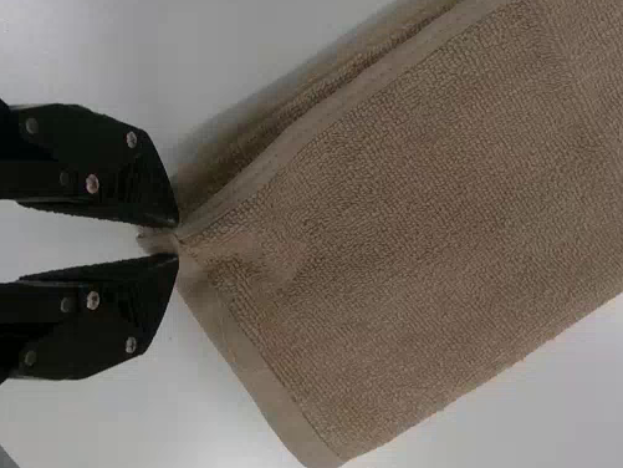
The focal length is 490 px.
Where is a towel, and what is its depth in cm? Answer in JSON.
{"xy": [437, 218], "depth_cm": 22.1}
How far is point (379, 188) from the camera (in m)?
0.215
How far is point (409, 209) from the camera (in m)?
0.219
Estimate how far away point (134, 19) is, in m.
0.186
